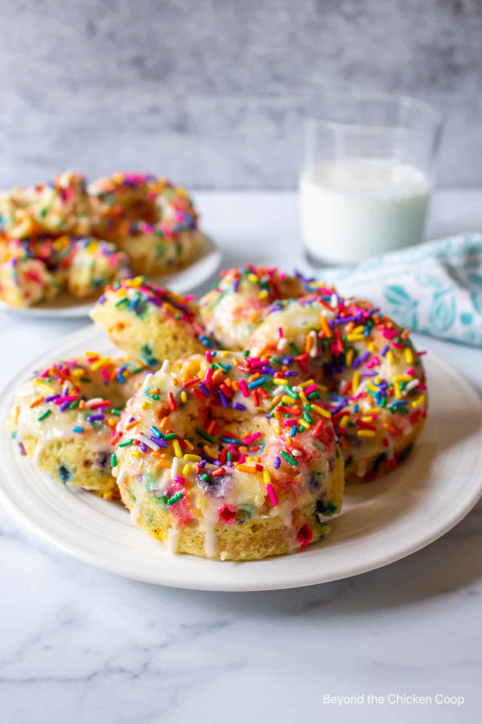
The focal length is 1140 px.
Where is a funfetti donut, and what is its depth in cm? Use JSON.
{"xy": [147, 221], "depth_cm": 63.0}
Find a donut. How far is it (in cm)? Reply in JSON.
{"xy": [227, 458], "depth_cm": 41.7}
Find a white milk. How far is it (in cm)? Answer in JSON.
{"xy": [362, 208], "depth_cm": 59.1}
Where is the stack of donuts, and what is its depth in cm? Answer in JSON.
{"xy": [228, 410], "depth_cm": 43.1}
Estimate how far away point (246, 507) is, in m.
0.401
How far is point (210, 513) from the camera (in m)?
0.400
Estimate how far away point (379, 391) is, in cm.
44.7
